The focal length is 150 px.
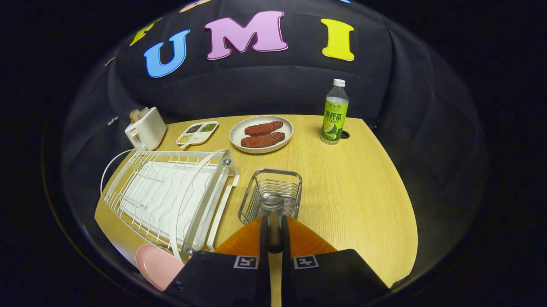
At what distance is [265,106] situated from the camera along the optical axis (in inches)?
24.10

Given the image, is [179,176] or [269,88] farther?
[269,88]

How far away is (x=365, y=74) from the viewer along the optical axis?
47.2 centimetres

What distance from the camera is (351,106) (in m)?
0.603

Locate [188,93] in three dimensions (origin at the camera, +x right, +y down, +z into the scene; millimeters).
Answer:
(-404, -339, 556)

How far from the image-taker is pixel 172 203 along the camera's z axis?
0.258 m

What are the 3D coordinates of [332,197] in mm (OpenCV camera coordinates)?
(116, 98, 258)

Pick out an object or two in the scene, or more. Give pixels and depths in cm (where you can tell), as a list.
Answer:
- white toaster (144, 128)
- small divided dish (197, 133): 46.9 cm
- green drink bottle (334, 113): 32.0 cm
- white dish rack (165, 195): 27.6 cm
- wire basket (289, 182)
- metal spoon (272, 204)

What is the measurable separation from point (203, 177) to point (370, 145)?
1.544 feet

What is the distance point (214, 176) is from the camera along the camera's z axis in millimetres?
219

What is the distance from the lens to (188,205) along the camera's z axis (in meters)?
0.254

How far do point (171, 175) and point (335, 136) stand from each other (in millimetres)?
470

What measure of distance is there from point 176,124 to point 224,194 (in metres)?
0.559

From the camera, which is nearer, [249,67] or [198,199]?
[198,199]

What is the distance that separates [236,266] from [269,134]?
1.250 feet

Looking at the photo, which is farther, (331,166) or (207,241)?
(331,166)

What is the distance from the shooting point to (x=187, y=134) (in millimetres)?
474

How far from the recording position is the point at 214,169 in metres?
0.332
